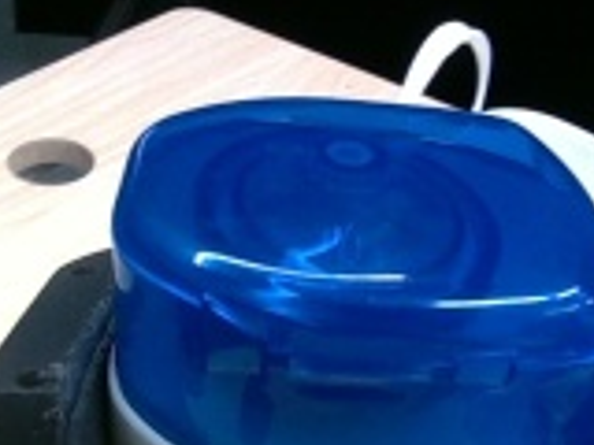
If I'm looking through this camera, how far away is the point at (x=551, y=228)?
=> The camera is 8.0 cm from the point at (x=551, y=228).
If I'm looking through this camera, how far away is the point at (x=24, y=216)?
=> The camera is 43.1 cm from the point at (x=24, y=216).
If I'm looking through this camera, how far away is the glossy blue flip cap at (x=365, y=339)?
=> The camera is 6.9 cm from the glossy blue flip cap at (x=365, y=339).
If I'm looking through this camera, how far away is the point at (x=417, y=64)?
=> The camera is 30.7 cm from the point at (x=417, y=64).
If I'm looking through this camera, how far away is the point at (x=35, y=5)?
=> The camera is 165.0 cm from the point at (x=35, y=5).
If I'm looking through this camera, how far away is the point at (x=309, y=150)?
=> The camera is 8.8 cm from the point at (x=309, y=150).
